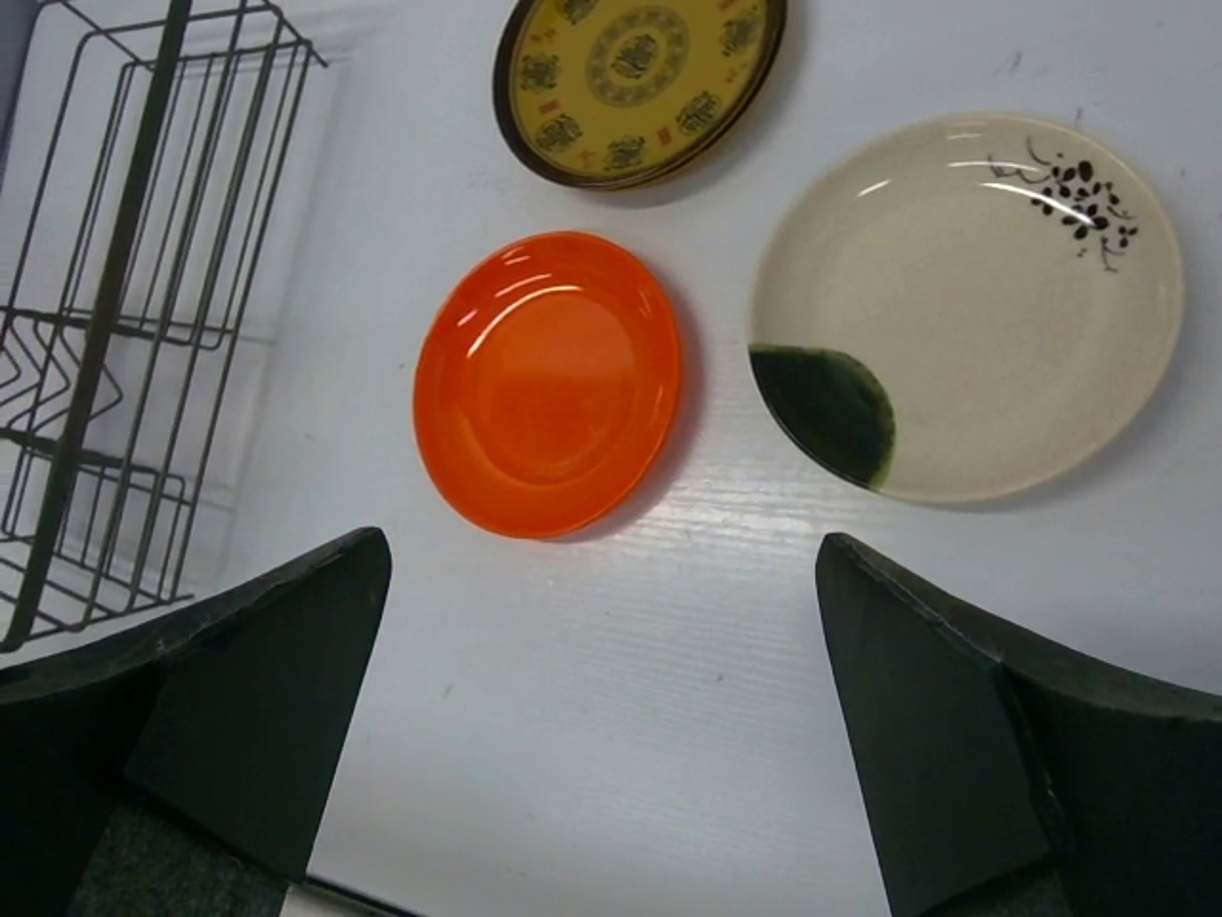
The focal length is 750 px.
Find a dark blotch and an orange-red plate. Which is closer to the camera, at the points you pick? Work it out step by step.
Dark blotch: pixel (825, 400), depth: about 30.4 cm
Orange-red plate: pixel (548, 373), depth: about 37.3 cm
Comparison: 30.4 < 37.3
Answer: dark blotch
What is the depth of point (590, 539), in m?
0.355
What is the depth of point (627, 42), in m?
0.380
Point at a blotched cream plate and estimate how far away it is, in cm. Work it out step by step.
Location: (965, 316)
Edge pixels: (889, 136), (1042, 480)
Apparent size = sqrt((1042 - 889)^2 + (480 - 136)^2) = 376 px
True size: about 15.2 cm
Distance = focal length * true size / apparent size = 750 * 15.2 / 376 = 30.3 cm
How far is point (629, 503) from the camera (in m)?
0.349
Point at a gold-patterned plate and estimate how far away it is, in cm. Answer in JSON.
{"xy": [613, 90], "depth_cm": 37.9}
